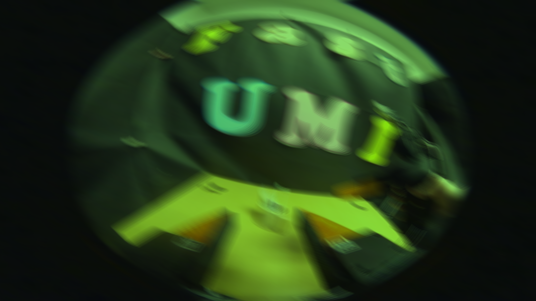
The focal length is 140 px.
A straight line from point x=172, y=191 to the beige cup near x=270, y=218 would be 0.66 metres long.
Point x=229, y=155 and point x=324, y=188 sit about 0.60 metres from each other.
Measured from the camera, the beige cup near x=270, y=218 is 0.43 metres away.
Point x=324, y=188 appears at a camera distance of 0.73 metres.
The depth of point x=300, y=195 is 0.74 metres.
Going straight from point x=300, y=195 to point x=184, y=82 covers 1.04 metres.
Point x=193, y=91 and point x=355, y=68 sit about 0.93 metres from each other.
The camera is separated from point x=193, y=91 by 0.59 metres.
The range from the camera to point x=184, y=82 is 0.57 metres.
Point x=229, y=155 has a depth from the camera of 0.73 metres.
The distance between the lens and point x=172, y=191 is 0.66 metres.
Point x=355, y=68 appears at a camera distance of 0.48 metres.
